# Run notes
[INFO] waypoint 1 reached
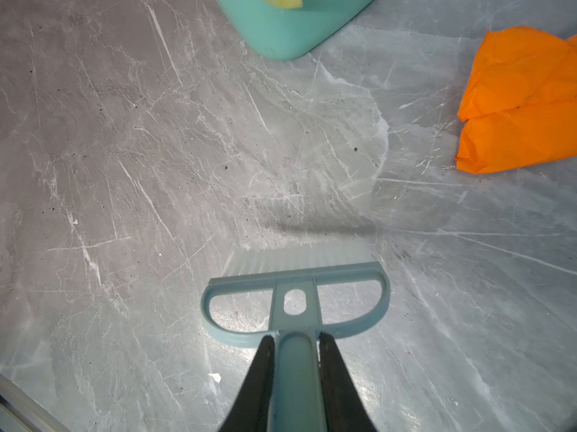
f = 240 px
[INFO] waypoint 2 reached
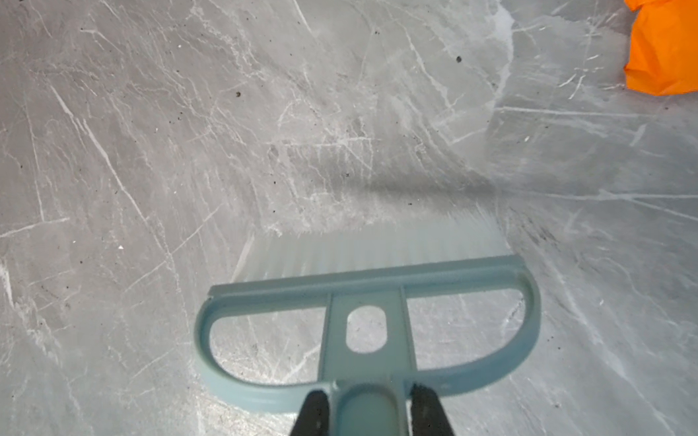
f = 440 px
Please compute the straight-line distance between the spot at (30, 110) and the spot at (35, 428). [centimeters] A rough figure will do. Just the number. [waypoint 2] 19
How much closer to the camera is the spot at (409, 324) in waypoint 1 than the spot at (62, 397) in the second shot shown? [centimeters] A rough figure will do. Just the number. 10
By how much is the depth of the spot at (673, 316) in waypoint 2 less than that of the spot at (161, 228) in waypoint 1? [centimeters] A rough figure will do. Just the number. 8
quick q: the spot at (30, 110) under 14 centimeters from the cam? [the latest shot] no
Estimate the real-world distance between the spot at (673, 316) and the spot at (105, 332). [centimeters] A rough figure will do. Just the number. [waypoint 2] 30
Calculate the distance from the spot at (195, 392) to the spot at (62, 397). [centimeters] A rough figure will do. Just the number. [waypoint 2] 9
